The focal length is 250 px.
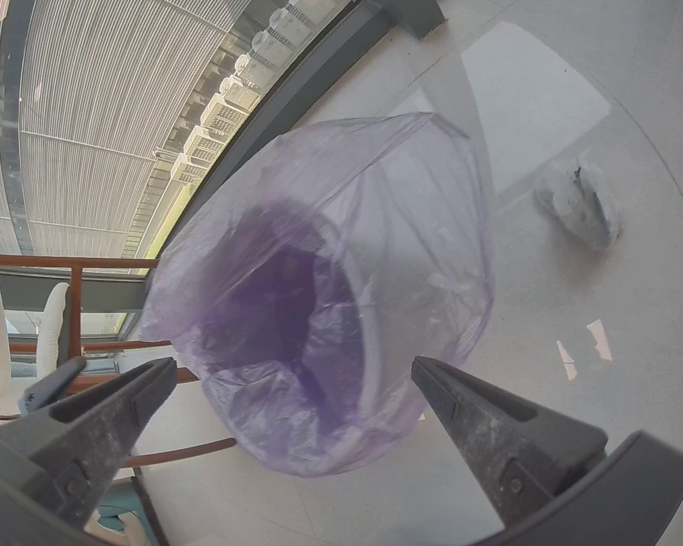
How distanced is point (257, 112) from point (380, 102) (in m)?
0.307

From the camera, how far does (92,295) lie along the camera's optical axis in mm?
780

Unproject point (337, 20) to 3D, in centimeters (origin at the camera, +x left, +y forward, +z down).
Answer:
(-1.6, 34.2, -48.2)

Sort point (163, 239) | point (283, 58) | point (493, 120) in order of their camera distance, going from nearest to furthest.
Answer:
point (493, 120), point (283, 58), point (163, 239)

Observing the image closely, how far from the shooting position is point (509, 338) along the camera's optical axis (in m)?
0.290

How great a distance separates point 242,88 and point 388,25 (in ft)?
1.070

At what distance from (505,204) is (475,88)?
6.75 inches

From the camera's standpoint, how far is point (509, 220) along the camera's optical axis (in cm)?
28.4

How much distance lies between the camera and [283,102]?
434 millimetres

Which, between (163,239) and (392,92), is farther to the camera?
(163,239)

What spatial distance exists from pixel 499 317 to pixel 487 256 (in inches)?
3.05

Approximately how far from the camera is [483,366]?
1.008 feet

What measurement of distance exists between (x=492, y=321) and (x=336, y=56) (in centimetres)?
49.4

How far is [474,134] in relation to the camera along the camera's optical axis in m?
0.295

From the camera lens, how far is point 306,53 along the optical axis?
39.4 centimetres

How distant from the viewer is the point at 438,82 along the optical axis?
1.019ft

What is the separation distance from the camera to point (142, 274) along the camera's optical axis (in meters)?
0.992

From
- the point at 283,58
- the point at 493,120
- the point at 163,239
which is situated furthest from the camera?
the point at 163,239

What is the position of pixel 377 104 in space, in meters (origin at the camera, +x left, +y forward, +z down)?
(-0.070, 0.370, -0.280)

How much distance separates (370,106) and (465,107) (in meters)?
0.162

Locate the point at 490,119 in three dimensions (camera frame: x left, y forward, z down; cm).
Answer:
(-21.0, 28.0, -19.5)

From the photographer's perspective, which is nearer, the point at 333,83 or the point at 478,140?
the point at 478,140

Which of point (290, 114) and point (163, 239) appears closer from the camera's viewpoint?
point (290, 114)
